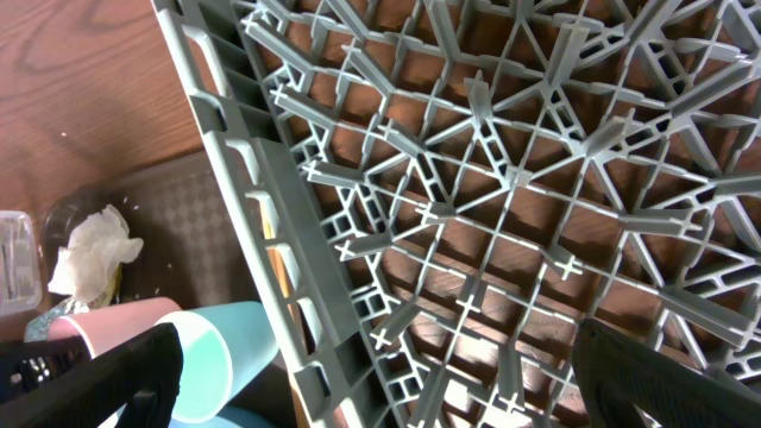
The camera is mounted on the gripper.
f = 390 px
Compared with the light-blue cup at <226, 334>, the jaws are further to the right in the image.
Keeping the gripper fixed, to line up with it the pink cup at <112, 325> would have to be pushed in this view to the right.
